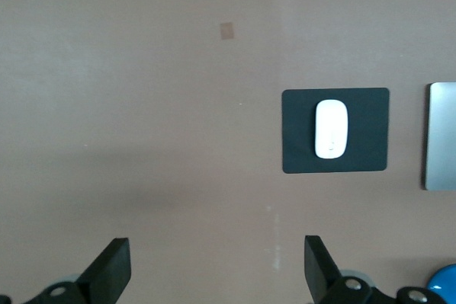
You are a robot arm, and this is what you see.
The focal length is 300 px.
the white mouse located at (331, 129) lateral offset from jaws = 18.8 cm right
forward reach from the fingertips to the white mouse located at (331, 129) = 40.2 cm
